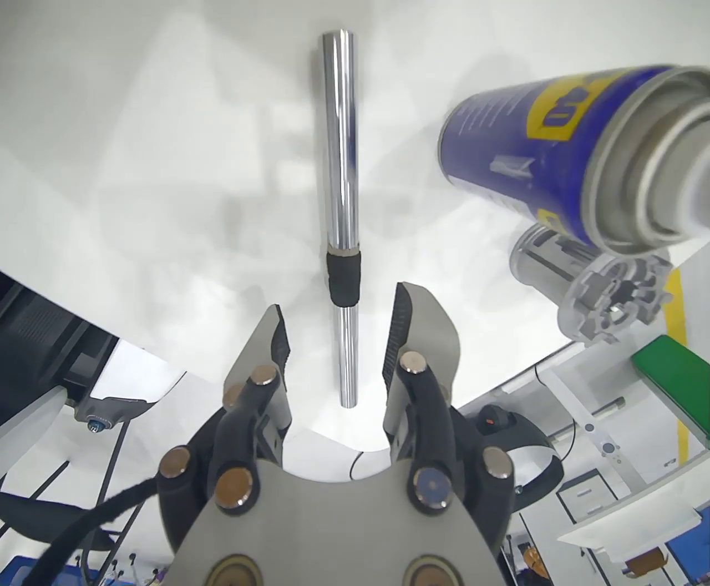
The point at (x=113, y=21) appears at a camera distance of 3.9 inches.
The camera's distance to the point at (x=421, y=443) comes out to 2.5 inches.
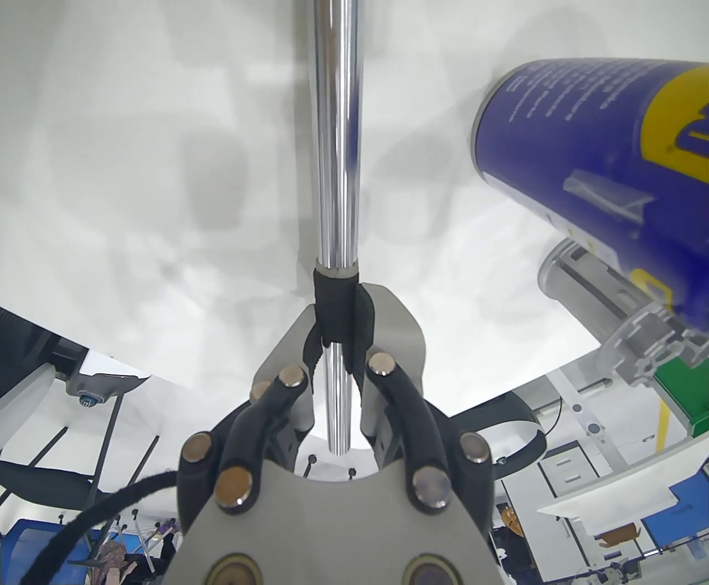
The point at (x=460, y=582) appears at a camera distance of 1.7 inches.
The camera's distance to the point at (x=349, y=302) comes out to 4.5 inches.
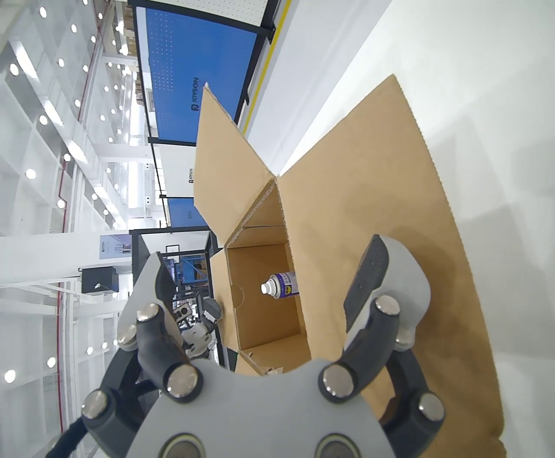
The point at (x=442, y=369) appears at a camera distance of 3.8 inches.
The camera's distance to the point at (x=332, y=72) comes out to 50.1 inches.
